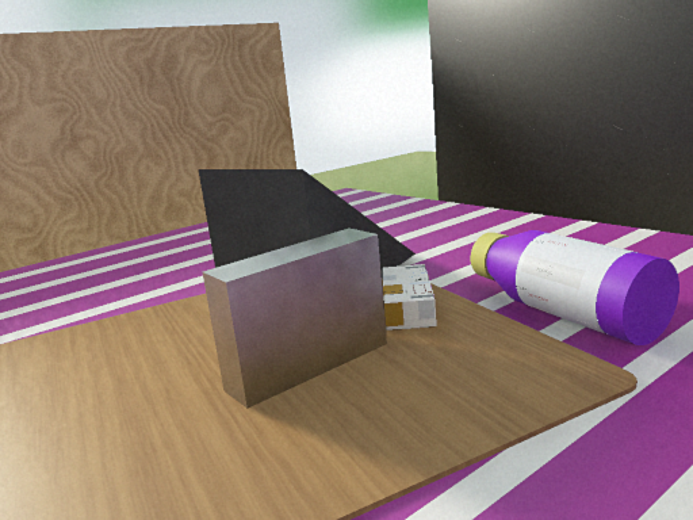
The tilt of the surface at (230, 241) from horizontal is 90°.
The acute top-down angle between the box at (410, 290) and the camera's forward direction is 4°.
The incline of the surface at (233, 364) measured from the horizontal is 89°.
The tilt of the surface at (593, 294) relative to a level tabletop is 76°.
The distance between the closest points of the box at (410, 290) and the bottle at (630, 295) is 0.029 m.
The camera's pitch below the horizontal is 17°.
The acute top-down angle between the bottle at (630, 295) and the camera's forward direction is 28°.
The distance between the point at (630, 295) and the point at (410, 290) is 0.117 m.
